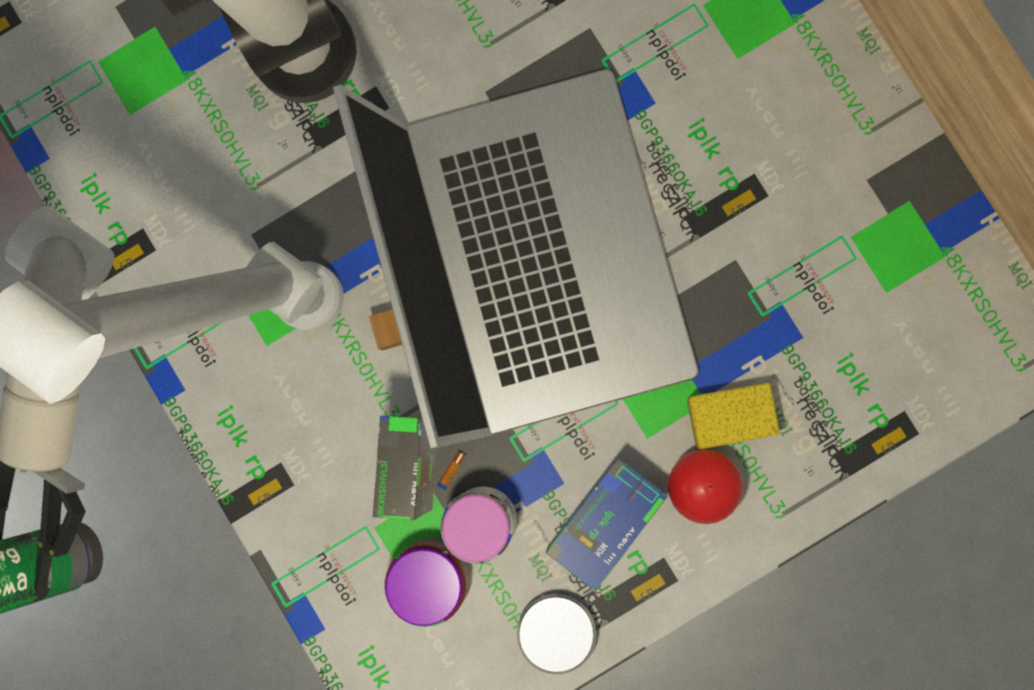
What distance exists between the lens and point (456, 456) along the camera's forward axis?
1460mm

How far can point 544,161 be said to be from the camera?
147.5cm

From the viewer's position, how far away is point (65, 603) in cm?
231.6

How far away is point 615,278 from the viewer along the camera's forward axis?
4.801 ft

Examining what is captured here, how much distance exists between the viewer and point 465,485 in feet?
4.81

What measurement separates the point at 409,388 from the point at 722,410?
0.34 meters

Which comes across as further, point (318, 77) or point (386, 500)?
point (318, 77)

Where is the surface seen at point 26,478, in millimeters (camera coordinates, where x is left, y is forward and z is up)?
(860, 2333, -234)

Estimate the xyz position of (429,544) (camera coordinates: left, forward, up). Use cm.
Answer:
(9.1, 138.2, -20.7)

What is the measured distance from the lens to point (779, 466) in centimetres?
145.5

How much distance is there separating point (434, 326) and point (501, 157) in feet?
0.78

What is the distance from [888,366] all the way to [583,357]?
33.4 cm

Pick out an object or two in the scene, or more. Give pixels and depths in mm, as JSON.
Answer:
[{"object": "battery", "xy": [451, 470], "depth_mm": 1458}, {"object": "can", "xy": [556, 633], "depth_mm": 1418}]

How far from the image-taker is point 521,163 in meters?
1.48

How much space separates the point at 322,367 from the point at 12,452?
438 millimetres

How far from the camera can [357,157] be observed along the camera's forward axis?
126.5 cm

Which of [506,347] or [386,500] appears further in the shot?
[506,347]

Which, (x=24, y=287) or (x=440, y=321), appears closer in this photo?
(x=24, y=287)
